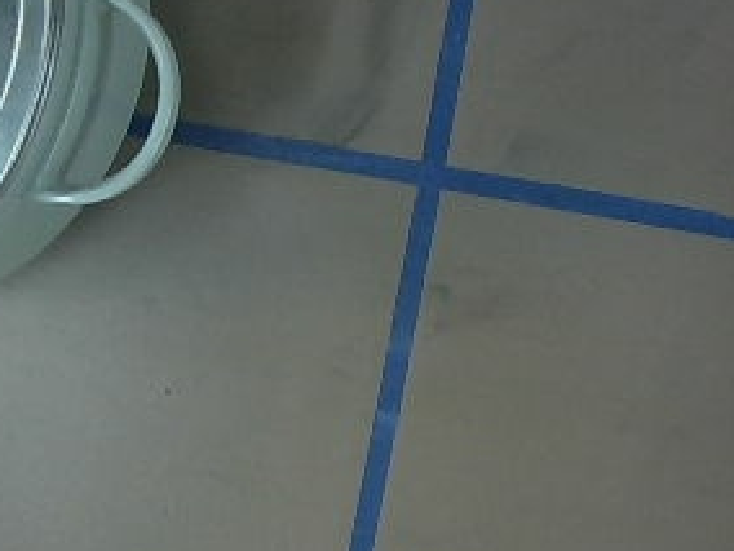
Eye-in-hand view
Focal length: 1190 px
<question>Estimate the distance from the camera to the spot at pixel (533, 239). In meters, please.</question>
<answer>0.489 m, roughly.</answer>
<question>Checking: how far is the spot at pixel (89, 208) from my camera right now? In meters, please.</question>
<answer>Its depth is about 0.494 m.</answer>
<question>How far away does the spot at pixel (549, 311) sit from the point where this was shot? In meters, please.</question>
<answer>The depth is 0.493 m.</answer>
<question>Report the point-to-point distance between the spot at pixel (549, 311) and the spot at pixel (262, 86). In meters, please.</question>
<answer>approx 0.149 m</answer>
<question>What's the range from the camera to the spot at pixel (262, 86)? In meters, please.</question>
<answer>The camera is 0.484 m from the spot at pixel (262, 86).</answer>
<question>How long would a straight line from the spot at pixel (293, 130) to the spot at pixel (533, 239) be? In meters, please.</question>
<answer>The distance is about 0.108 m.</answer>
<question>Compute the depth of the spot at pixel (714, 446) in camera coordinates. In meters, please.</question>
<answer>Its depth is about 0.499 m.</answer>
